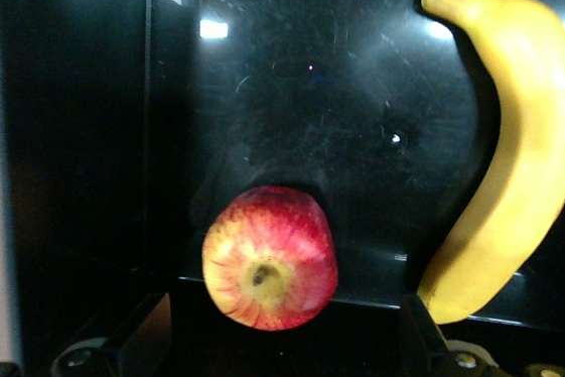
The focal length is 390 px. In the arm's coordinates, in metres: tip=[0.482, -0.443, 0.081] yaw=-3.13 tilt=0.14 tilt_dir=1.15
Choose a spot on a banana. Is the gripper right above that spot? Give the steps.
Banana: pixel (517, 144)
Where the gripper would land: (290, 289)
Offset right in the image ≈ 0.113 m
Offset up in the image ≈ 0.064 m
Image right, in the arm's axes = (cos(yaw), sin(yaw)) = (cos(-3.13), sin(-3.13)) = (-1.000, -0.012)
Image up, in the arm's axes = (-sin(yaw), cos(yaw)) = (0.012, -1.000)
Move = offset right × image right + offset up × image up = 0.113 × (-1.000, -0.012) + 0.064 × (0.012, -1.000) = (-0.112, -0.065) m
Target = tip + move = (0.482, -0.443) + (-0.112, -0.065) = (0.370, -0.508) m
Distance to move = √((-0.112)² + (-0.065)²) = 0.129 m
Lined up (within 0.02 m)? 0.129 ≥ 0.02, so no
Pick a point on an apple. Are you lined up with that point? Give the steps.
Apple: pixel (271, 257)
Where the gripper would land: (290, 289)
Offset right in the image ≈ -0.009 m
Offset up in the image ≈ 0.016 m
Image right, in the arm's axes = (cos(yaw), sin(yaw)) = (cos(-3.13), sin(-3.13)) = (-1.000, -0.012)
Image up, in the arm's axes = (-sin(yaw), cos(yaw)) = (0.012, -1.000)
Move = offset right × image right + offset up × image up = -0.009 × (-1.000, -0.012) + 0.016 × (0.012, -1.000) = (0.009, -0.016) m
Target = tip + move = (0.482, -0.443) + (0.009, -0.016) = (0.491, -0.459) m
Distance to move = √(0.009² + (-0.016)²) = 0.018 m
Lined up (within 0.02 m)? 0.018 < 0.02, so yes
